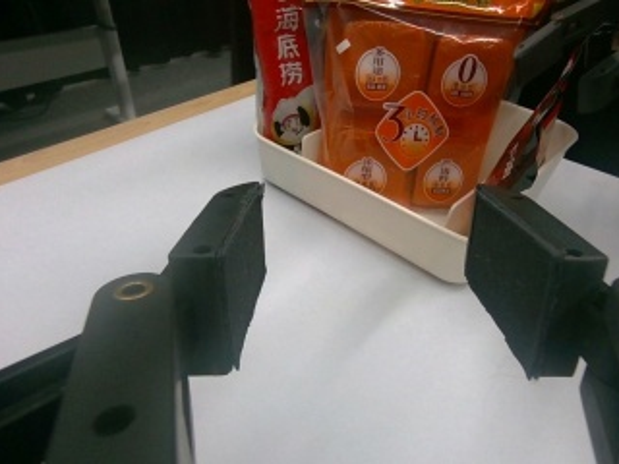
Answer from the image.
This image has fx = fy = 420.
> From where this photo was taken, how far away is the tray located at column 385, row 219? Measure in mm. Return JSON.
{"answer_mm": 303}
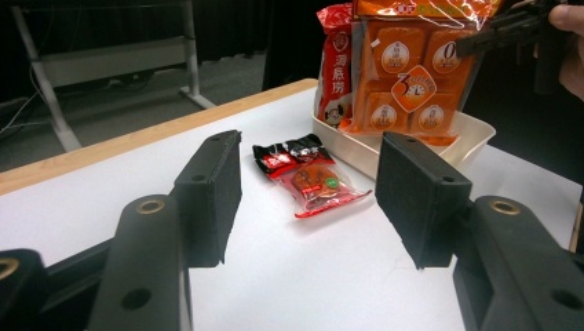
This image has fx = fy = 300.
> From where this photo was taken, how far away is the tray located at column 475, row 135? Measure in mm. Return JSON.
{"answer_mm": 433}
